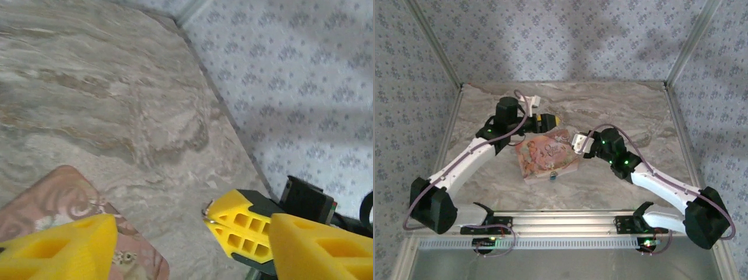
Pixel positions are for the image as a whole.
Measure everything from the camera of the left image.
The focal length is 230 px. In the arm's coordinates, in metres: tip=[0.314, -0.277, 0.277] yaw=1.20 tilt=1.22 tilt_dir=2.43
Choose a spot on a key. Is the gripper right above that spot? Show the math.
Key: pixel (211, 221)
Going straight down, the gripper lands at: (32, 277)
Gap right in the image ≈ 0.078 m
Gap up in the image ≈ 0.032 m
Image right, in the arm's axes = (cos(yaw), sin(yaw)) = (cos(1.20), sin(1.20)) = (0.362, 0.932)
Image up, in the arm's axes = (-sin(yaw), cos(yaw)) = (-0.932, 0.362)
Move = gap right · image right + gap up · image up = 0.078 · (0.362, 0.932) + 0.032 · (-0.932, 0.362) = (-0.002, 0.084) m
New position = tip + move = (0.314, -0.277) + (-0.002, 0.084) = (0.312, -0.193) m
Length of the move = √((-0.002)² + 0.084²) = 0.084 m
Lined up (within 0.02 m)? 0.084 ≥ 0.02, so no
